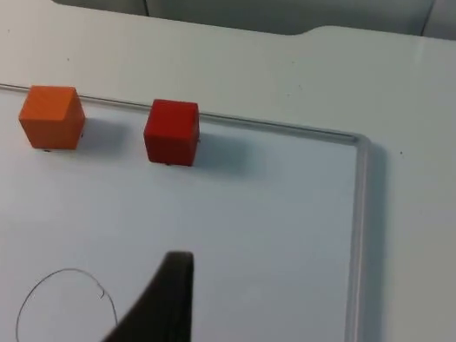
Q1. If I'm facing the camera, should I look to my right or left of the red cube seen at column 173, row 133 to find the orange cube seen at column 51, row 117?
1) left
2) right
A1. 2

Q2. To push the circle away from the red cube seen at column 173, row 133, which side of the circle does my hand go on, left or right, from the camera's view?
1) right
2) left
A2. 1

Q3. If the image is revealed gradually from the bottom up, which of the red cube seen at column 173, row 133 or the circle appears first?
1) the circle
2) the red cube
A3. 1

